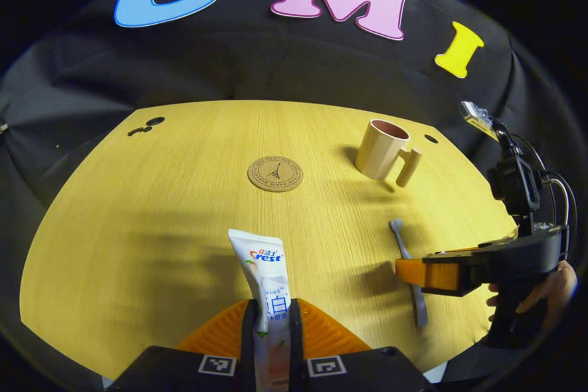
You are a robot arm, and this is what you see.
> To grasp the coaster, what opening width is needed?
90 mm.
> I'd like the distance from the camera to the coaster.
339 mm.
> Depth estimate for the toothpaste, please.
121 mm.
